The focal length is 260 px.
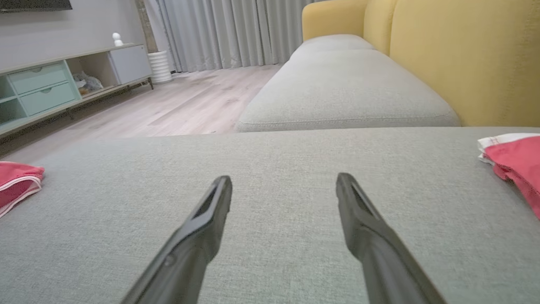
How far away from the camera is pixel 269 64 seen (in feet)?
12.098

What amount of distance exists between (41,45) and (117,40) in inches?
28.09

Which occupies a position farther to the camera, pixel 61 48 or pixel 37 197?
pixel 61 48

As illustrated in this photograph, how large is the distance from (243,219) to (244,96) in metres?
2.056

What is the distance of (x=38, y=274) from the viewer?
0.235m

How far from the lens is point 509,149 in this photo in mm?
258

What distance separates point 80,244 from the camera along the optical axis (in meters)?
0.258

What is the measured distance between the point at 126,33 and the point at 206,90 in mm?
1336

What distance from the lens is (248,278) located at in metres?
0.197

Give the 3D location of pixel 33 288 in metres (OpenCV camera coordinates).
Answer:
(-0.210, 0.120, 0.222)

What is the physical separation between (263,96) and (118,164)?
0.463m

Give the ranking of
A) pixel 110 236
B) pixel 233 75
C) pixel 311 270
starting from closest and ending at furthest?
pixel 311 270, pixel 110 236, pixel 233 75

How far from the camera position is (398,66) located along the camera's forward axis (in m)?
0.954

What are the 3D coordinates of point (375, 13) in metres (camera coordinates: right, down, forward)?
(0.748, -0.985, 1.832)

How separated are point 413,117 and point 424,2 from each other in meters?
0.601

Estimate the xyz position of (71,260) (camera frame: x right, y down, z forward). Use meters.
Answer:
(-0.188, 0.103, 0.243)

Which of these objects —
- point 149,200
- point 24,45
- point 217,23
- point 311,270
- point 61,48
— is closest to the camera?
point 311,270

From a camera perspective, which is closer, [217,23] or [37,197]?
[37,197]

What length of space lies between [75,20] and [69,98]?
0.950 m

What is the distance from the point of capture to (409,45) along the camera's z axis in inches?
40.97

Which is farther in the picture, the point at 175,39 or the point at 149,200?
the point at 175,39

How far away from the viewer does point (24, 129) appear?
2.168 meters

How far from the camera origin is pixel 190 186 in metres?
0.318
